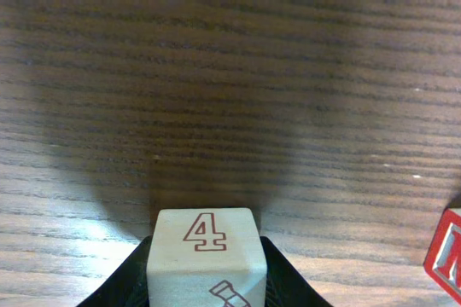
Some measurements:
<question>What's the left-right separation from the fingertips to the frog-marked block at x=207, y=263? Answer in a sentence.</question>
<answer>For the fingers to line up with the frog-marked block at x=207, y=263, the hand should shift 0.001m right.</answer>
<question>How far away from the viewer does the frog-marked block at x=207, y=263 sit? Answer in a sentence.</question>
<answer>The distance between the camera and the frog-marked block at x=207, y=263 comes out to 0.071m.</answer>
